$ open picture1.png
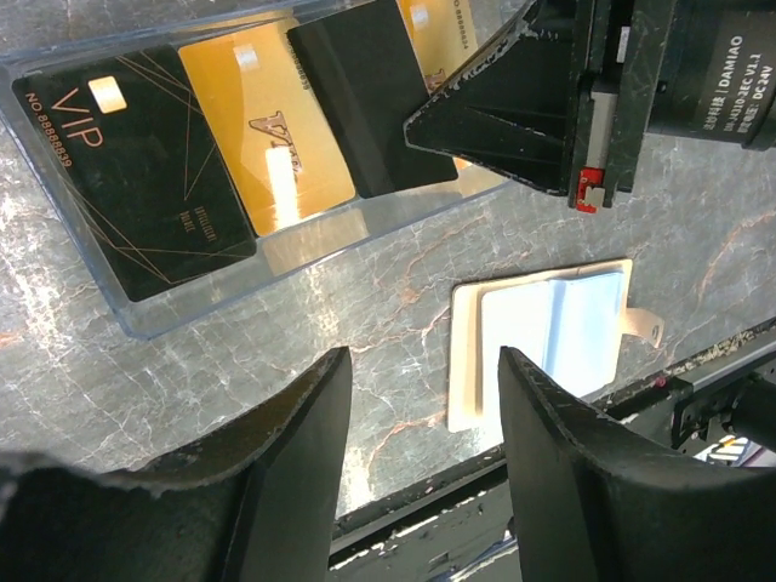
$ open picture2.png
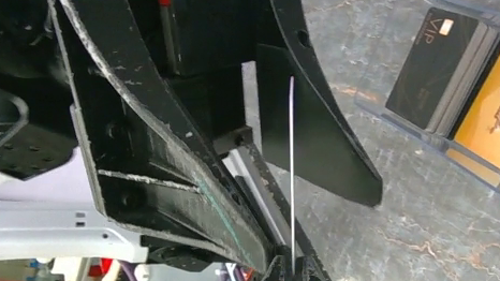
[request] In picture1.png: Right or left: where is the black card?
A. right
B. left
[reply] B
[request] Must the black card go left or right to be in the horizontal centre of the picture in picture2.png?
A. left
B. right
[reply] A
